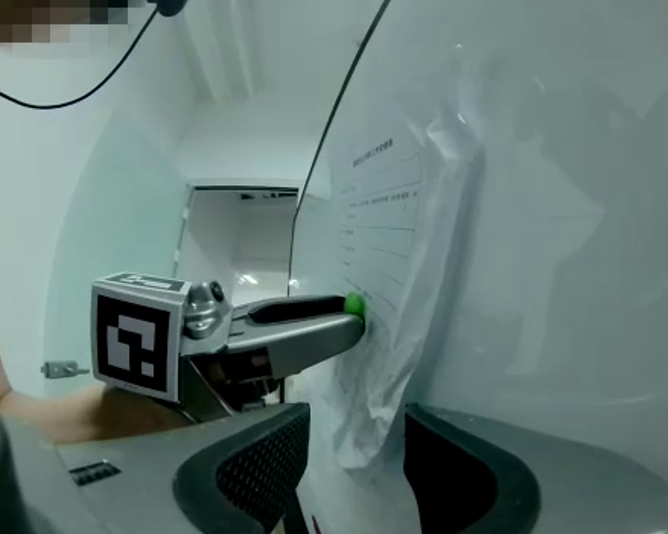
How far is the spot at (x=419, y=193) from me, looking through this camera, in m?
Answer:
0.123
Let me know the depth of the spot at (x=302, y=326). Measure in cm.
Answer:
15.5
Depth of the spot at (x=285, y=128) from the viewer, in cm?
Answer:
183.3
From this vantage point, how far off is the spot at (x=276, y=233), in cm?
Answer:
283.6
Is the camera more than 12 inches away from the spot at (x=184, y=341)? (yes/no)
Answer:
no
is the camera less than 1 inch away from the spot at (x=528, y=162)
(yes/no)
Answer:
no
